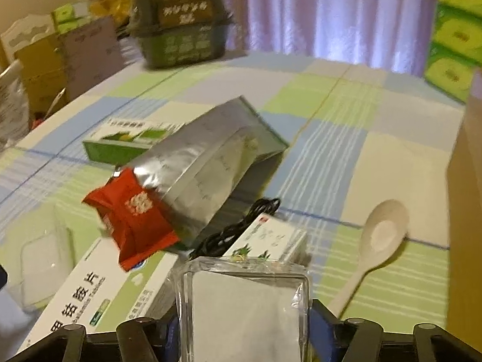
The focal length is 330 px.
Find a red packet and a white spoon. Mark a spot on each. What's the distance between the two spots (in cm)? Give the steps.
Red packet: pixel (136, 222), depth ≈ 20.9 cm
White spoon: pixel (384, 230), depth ≈ 24.6 cm
Gap in the image plane ≈ 18.5 cm
Depth gap = 24.6 - 20.9 = 3.7 cm
Straight-line distance = sqrt(gap in the image plane^2 + depth gap^2) = sqrt(18.5^2 + 3.7^2) = 18.9 cm
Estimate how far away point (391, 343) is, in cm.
8.3
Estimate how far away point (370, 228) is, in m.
0.251
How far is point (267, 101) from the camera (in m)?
0.435
